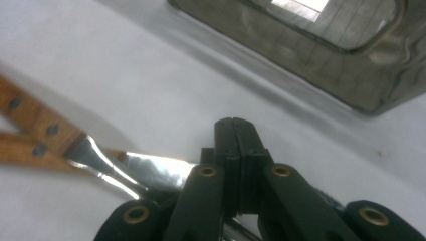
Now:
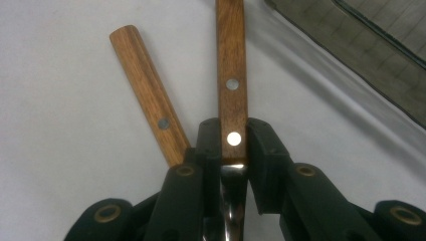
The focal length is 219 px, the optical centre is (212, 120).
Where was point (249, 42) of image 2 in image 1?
[156, 37]
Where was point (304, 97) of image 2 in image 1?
[213, 79]
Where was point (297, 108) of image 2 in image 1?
[207, 89]
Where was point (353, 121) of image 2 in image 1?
[260, 93]
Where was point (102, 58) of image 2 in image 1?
[9, 67]
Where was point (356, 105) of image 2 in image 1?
[261, 80]
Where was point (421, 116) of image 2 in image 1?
[315, 79]
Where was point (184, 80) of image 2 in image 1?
[94, 78]
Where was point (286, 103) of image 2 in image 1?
[196, 86]
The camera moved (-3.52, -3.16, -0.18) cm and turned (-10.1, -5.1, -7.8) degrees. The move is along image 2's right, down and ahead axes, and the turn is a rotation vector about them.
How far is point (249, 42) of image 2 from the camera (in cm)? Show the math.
In image 1: (156, 37)
Lens distortion: small
Without the rotation = (156, 37) rotated by (10.1, 5.1, 7.8) degrees = (188, -15)
Disparity in x = 188 - 249 = -61 px
Pixels from centre = 188 - 212 = -24 px
Depth = (focal length * move right - pixels from centre * move ahead) / disparity = (219 * (-3.52) - (-24) * (-0.18)) / (-61) = (-770.88 - 4.32) / (-61) = -775.2 / (-61) = 12.7 cm
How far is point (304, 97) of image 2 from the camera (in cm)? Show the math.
In image 1: (213, 79)
Lens distortion: small
Without the rotation = (213, 79) rotated by (10.1, 5.1, 7.8) degrees = (242, 39)
Disparity in x = 242 - 304 = -62 px
Pixels from centre = 242 - 212 = 30 px
Depth = (focal length * move right - pixels from centre * move ahead) / disparity = (219 * (-3.52) - 30 * (-0.18)) / (-62) = (-770.88 - (-5.4)) / (-62) = -765.48 / (-62) = 12.3 cm
